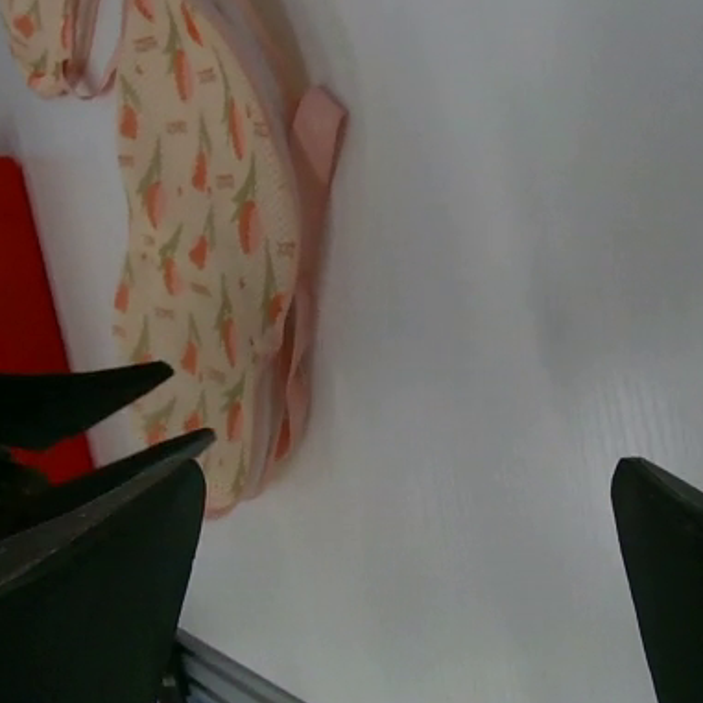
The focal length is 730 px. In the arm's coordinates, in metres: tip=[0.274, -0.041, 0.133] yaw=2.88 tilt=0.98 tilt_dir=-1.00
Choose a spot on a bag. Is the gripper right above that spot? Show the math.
Bag: at (226, 155)
Going straight down, the gripper lands at: (695, 370)
Error right in the image ~ -0.251 m
Error up in the image ~ 0.066 m
Image right, in the arm's axes = (cos(yaw), sin(yaw)) = (cos(2.88), sin(2.88)) = (-0.966, 0.259)
Image up, in the arm's axes = (-sin(yaw), cos(yaw)) = (-0.259, -0.966)
Move = error right * image right + error up * image up = -0.251 * (-0.966, 0.259) + 0.066 * (-0.259, -0.966) = (0.225, -0.129) m
Goal = tip + move = (0.274, -0.041) + (0.225, -0.129) = (0.499, -0.170) m
Distance to move = sqrt(0.225**2 + (-0.129)**2) = 0.259 m
Lined up (within 0.02 m)? 0.259 >= 0.02, so no
